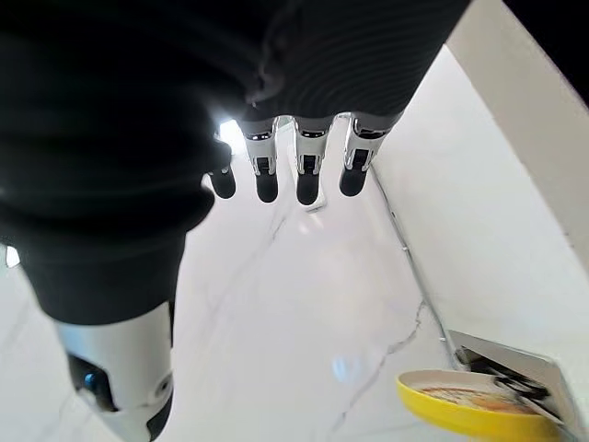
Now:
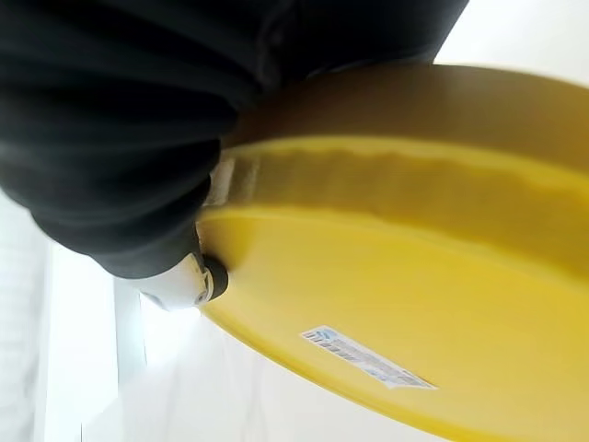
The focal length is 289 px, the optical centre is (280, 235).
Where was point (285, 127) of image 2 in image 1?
out of view
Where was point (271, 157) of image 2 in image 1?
out of view
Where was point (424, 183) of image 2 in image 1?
out of view
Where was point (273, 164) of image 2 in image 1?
out of view
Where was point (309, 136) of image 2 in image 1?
out of view
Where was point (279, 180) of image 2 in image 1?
out of view
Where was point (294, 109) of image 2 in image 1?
out of view
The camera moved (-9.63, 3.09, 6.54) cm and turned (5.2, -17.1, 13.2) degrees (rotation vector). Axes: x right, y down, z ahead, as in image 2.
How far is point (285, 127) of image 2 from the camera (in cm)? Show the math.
In image 1: out of view, so can't triangulate
Estimated depth ≈ 6.6 cm
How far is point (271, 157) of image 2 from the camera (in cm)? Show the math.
In image 1: out of view, so can't triangulate
Estimated depth ≈ 6.6 cm
